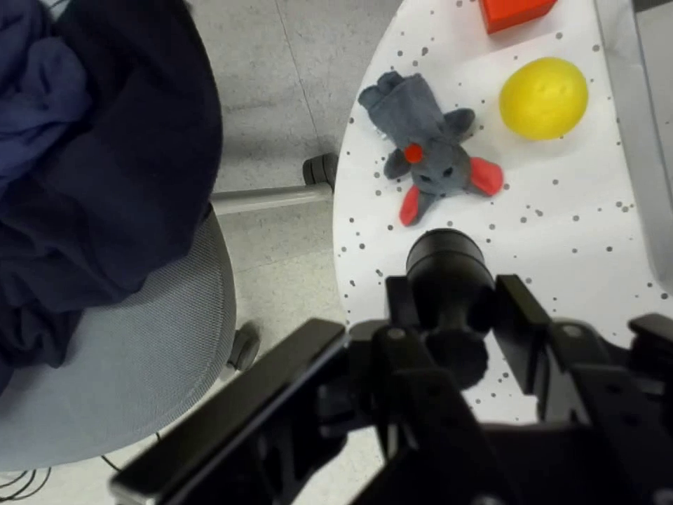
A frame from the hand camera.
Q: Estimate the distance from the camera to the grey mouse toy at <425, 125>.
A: About 24.2 cm
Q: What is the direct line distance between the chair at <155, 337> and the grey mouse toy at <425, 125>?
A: About 33.3 cm
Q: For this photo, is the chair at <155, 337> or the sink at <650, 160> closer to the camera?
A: The sink
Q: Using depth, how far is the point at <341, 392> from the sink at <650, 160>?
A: About 20.3 cm
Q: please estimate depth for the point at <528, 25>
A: About 23.9 cm
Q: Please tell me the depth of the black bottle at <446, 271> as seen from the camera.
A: About 16.8 cm
